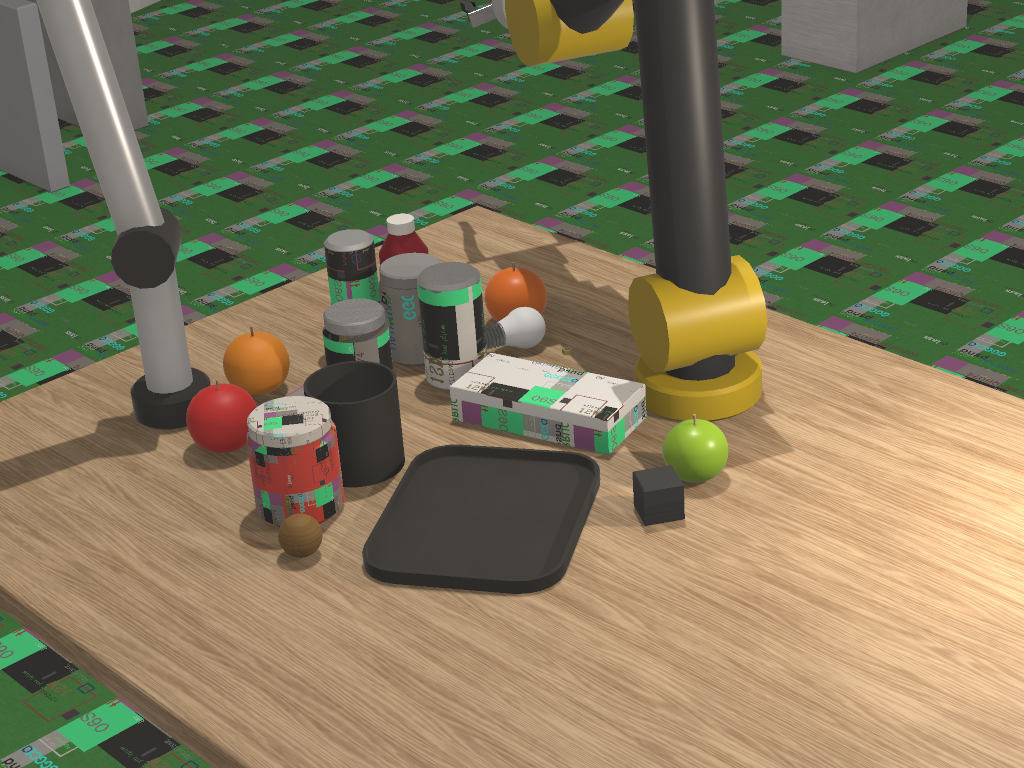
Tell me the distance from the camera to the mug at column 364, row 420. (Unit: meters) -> 1.84 m
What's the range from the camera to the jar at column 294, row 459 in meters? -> 1.77 m
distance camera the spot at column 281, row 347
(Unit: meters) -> 2.03 m
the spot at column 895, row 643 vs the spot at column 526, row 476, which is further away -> the spot at column 526, row 476
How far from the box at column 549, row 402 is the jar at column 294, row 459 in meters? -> 0.28 m
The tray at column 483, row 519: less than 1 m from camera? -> nope
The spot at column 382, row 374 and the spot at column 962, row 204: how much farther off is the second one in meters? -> 2.27 m
